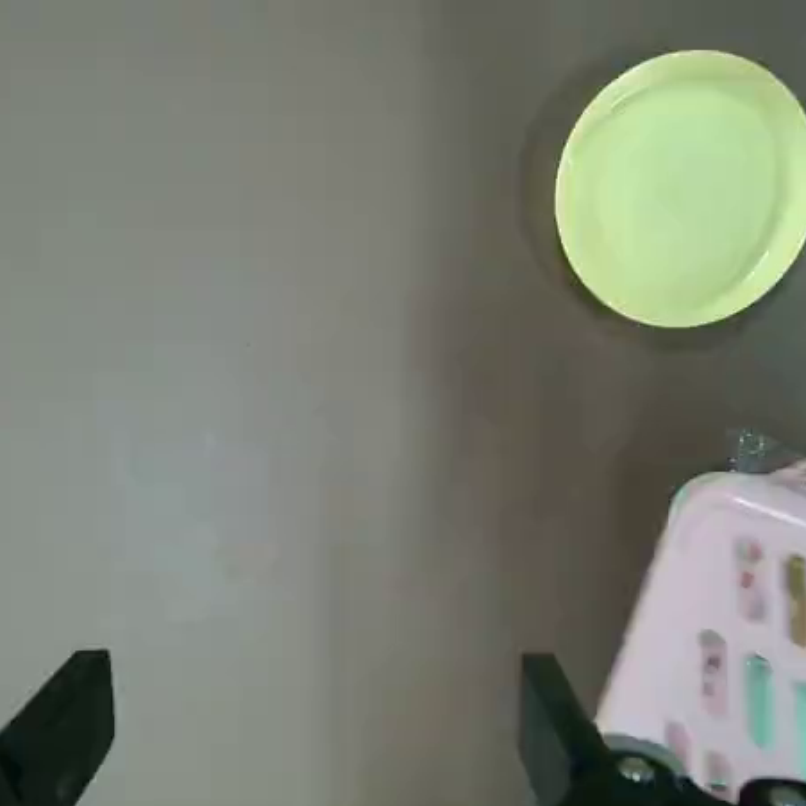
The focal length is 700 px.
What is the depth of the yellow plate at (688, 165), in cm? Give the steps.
True size ≈ 18.5 cm
Edges: (688, 52), (688, 326)
Apparent size = 326 - 52 = 274 px
Depth = focal length × true size / apparent size = 700 × 18.5 / 274 = 47.3 cm
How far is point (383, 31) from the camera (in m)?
0.480
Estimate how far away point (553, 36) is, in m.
0.481
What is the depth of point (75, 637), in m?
0.563
